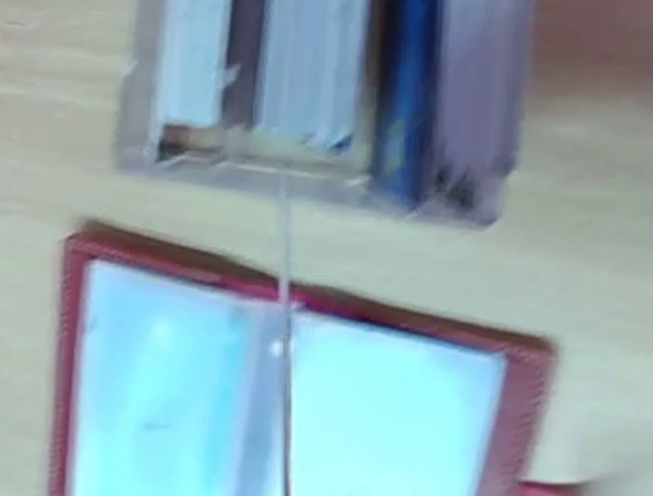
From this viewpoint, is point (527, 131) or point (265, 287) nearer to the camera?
point (527, 131)

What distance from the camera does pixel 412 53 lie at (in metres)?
0.15

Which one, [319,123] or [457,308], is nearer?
[319,123]

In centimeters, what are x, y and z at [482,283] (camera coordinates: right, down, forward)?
(4.3, 1.0, 21.8)

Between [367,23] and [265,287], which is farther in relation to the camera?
[265,287]

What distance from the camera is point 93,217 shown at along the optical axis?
256mm

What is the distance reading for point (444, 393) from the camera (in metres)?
0.22

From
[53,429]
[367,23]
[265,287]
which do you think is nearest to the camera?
[367,23]

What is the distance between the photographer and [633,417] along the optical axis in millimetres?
208

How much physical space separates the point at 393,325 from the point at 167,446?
0.271 feet

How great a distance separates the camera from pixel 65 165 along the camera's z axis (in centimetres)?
25.8

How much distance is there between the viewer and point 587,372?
211 millimetres

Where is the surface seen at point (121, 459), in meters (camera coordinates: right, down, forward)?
(-0.066, 0.071, 0.251)

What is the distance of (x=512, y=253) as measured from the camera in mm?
214

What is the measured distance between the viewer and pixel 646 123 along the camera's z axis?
199mm

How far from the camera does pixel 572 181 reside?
20.7 centimetres

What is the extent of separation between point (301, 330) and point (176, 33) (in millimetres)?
93

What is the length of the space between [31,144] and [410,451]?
0.16 metres

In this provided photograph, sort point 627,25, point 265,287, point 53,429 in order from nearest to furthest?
point 627,25
point 265,287
point 53,429

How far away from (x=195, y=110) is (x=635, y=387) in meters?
0.14

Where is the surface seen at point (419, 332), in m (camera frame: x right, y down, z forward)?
(0.027, 0.024, 0.225)

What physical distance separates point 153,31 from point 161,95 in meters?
0.02

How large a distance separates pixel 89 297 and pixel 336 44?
0.446 feet
